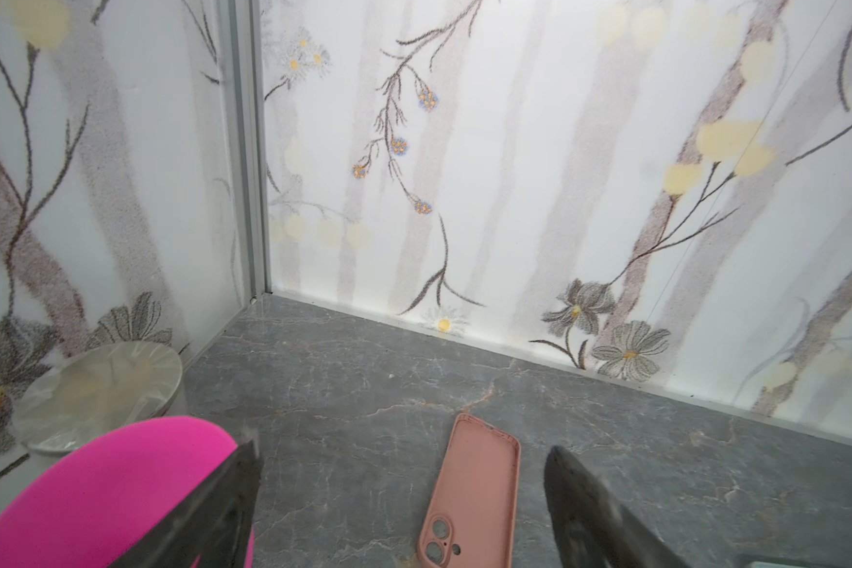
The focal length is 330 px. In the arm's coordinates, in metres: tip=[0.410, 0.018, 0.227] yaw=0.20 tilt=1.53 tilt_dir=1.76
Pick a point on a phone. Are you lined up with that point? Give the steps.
Phone: pixel (466, 534)
Where the gripper would land if it went straight down: below the image
Offset right in the image ≈ 0.098 m
Offset up in the image ≈ 0.086 m
Image right, in the arm's axes = (cos(yaw), sin(yaw)) = (cos(0.20), sin(0.20)) = (0.980, 0.199)
Image up, in the arm's axes = (-sin(yaw), cos(yaw)) = (-0.199, 0.980)
Move = offset right × image right + offset up × image up = 0.098 × (0.980, 0.199) + 0.086 × (-0.199, 0.980) = (0.079, 0.104) m
Target = tip + move = (0.410, 0.018) + (0.079, 0.104) = (0.489, 0.122) m
Distance to move = √(0.079² + 0.104²) = 0.131 m
Lined up (within 0.02 m)? 0.131 ≥ 0.02, so no
